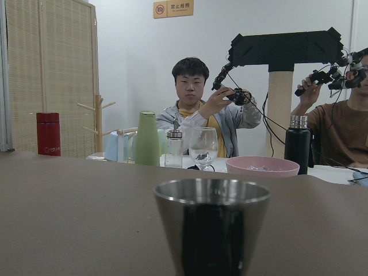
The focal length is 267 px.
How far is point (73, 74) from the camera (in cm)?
177.6
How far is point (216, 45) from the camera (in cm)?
243.1
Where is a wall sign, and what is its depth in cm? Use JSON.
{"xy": [172, 8], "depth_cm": 250.9}
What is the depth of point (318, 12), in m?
2.169
